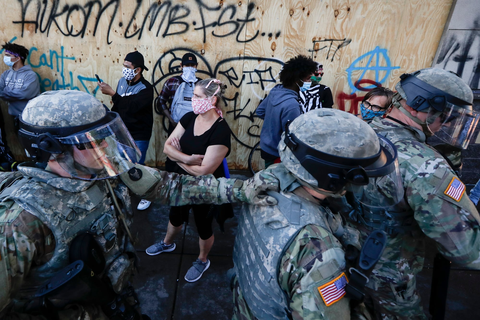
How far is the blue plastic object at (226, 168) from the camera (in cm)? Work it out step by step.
Opposite edges: (224, 157), (227, 178)
True size ≈ 20.2 cm
Size in the image = √((227 − 224)² + (178 − 157)²) = 21 px
Focal length ≈ 310 px
Depth = focal length × true size / size in the image = 310 × 20.2 / 21 = 298.2 cm
